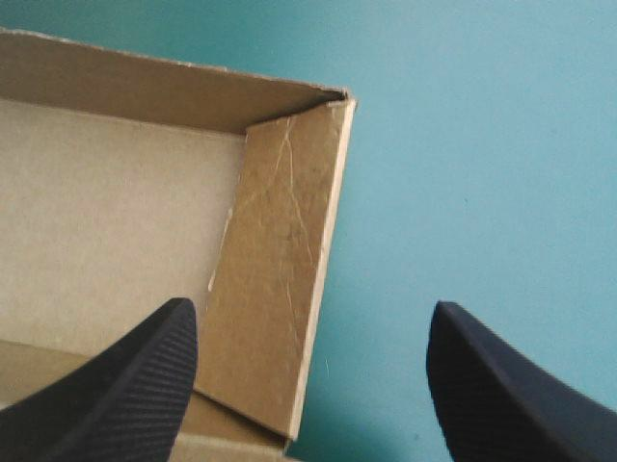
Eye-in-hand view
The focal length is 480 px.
[request] Of the spot at pixel x=322, y=203 and the spot at pixel x=466, y=367, which sits deeper in the scene? Answer in a sentence.
[reply] For the spot at pixel x=322, y=203 versus the spot at pixel x=466, y=367, the deeper object is the spot at pixel x=322, y=203.
[request] What's the distance between the spot at pixel x=15, y=296 and the spot at pixel x=349, y=169? (in centimeters) Answer in a sentence.
[reply] The spot at pixel x=15, y=296 and the spot at pixel x=349, y=169 are 25.2 cm apart.
[request] If I drew a straight line from the spot at pixel x=215, y=251 to the spot at pixel x=596, y=407, how long would it be? (in centimeters) Answer in a sentence.
[reply] The distance separating the spot at pixel x=215, y=251 and the spot at pixel x=596, y=407 is roughly 28.7 cm.
[request] For this image, determine the depth of the spot at pixel x=215, y=251. (in centimeters) Answer in a sentence.
[reply] The spot at pixel x=215, y=251 appears at a camera distance of 34.0 cm.
[request] What's the depth of the spot at pixel x=596, y=407 in this frame? (in centimeters) Answer in a sentence.
[reply] The camera depth at the spot at pixel x=596, y=407 is 7.6 cm.
[request] the depth at the spot at pixel x=15, y=296? (in centimeters) Answer in a sentence.
[reply] The z-distance from the camera to the spot at pixel x=15, y=296 is 33.2 cm.
[request] Checking: how far is the spot at pixel x=374, y=103 from my camera right now? (in centimeters) Answer in a sentence.
[reply] In camera coordinates, the spot at pixel x=374, y=103 has a depth of 37.3 cm.
[request] Could you estimate how far the spot at pixel x=349, y=169 is from the camera? (in centimeters) Answer in a sentence.
[reply] Along the camera's viewing axis, the spot at pixel x=349, y=169 is 36.2 cm out.
